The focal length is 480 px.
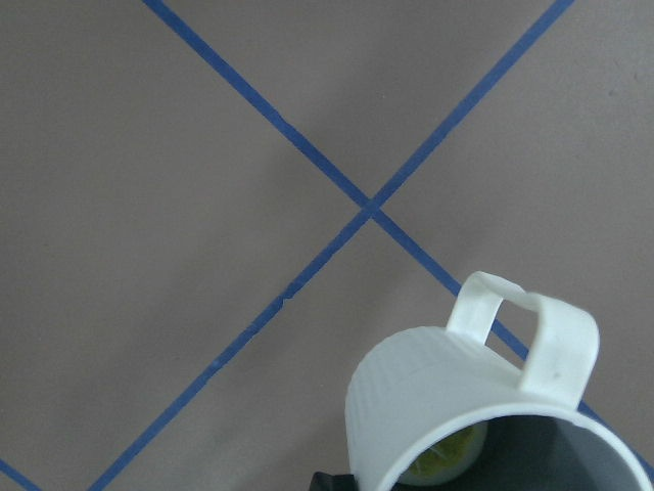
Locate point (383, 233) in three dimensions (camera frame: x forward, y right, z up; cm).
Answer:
(37.7, 4.5, 1.2)

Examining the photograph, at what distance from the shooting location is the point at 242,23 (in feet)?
1.138

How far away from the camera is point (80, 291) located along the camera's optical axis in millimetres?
389

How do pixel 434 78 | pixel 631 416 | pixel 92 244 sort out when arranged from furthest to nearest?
pixel 631 416
pixel 92 244
pixel 434 78

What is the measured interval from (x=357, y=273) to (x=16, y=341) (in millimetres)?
291

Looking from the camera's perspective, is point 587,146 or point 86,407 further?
point 86,407

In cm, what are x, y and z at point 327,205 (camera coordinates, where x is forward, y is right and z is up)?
(37.3, 0.0, 3.4)

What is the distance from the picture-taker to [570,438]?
0.558ft

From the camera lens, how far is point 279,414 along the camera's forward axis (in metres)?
0.409

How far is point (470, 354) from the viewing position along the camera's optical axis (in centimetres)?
19.1

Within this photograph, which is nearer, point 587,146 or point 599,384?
point 587,146

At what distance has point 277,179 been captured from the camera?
1.212 ft

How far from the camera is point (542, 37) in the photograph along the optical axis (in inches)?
13.65

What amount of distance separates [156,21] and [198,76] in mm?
48

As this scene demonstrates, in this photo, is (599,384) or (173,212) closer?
(173,212)

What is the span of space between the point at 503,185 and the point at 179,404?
0.323m

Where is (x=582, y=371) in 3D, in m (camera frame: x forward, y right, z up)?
(0.150, 0.081, -0.039)

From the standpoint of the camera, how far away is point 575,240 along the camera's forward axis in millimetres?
377

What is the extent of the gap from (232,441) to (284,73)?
1.014 feet

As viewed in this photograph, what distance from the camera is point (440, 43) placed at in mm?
348

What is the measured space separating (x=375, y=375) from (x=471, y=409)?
2.27 inches

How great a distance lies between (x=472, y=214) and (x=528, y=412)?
24.9 centimetres

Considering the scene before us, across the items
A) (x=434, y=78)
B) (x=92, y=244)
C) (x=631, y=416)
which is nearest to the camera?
(x=434, y=78)
